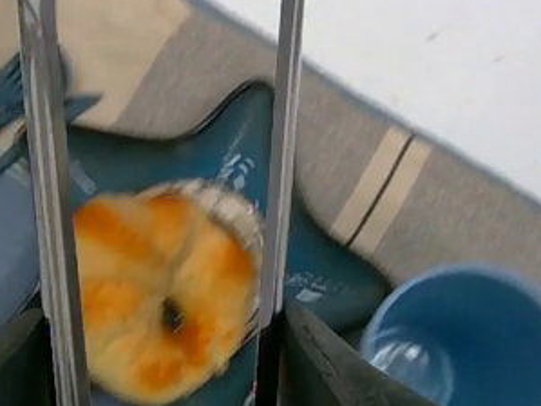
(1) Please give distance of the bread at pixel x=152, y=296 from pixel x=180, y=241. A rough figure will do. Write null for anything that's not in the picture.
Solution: Estimated: 3 cm.
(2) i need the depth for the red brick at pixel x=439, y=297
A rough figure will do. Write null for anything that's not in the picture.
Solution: null
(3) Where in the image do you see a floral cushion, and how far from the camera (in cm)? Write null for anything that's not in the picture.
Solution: null
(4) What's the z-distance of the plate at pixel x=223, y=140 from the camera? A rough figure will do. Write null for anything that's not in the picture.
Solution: 40 cm.
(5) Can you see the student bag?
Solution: no
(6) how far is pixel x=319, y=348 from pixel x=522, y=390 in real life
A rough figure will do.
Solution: roughly 25 cm
